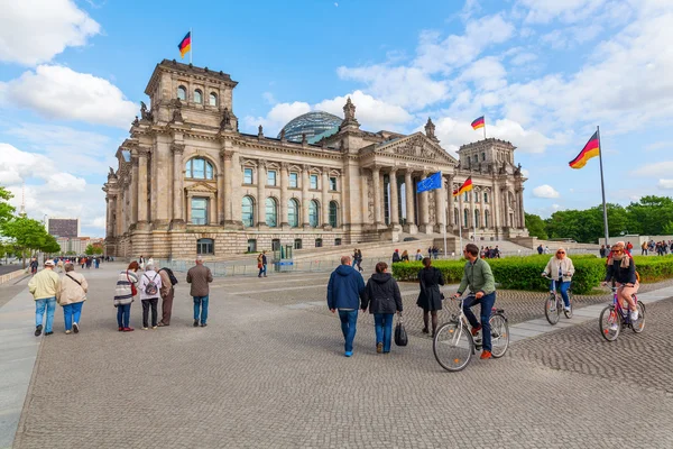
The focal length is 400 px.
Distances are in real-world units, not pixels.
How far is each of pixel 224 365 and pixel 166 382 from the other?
1.14 metres

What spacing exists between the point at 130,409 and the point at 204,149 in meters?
47.4

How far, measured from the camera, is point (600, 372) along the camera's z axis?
6695 mm

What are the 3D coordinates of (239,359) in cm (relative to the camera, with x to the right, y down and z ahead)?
(-189, 264, 788)

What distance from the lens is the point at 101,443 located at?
4.54 m

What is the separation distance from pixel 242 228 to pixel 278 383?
45950mm

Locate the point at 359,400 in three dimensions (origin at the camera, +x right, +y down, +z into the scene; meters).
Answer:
(0.32, 2.47, 5.69)

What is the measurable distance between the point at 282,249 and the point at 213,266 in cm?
592

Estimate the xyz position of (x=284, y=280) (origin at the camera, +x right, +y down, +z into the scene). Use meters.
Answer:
(-3.34, 3.55, 25.88)

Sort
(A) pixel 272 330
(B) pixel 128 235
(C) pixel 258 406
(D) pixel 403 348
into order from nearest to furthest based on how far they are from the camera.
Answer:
(C) pixel 258 406, (D) pixel 403 348, (A) pixel 272 330, (B) pixel 128 235

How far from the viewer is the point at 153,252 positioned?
45406 millimetres

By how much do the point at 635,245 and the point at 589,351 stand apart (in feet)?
232

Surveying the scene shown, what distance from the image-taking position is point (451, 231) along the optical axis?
6725cm

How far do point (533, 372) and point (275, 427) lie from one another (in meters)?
4.53

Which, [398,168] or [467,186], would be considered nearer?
[467,186]

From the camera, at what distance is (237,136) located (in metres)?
51.4

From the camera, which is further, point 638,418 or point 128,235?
point 128,235

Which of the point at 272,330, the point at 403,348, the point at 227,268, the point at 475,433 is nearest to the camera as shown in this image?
the point at 475,433

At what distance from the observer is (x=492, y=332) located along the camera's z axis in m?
7.75

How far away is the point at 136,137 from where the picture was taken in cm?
4847

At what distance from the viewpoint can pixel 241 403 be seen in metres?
5.62

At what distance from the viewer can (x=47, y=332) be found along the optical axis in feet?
34.3

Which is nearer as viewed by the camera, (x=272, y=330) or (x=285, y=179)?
(x=272, y=330)
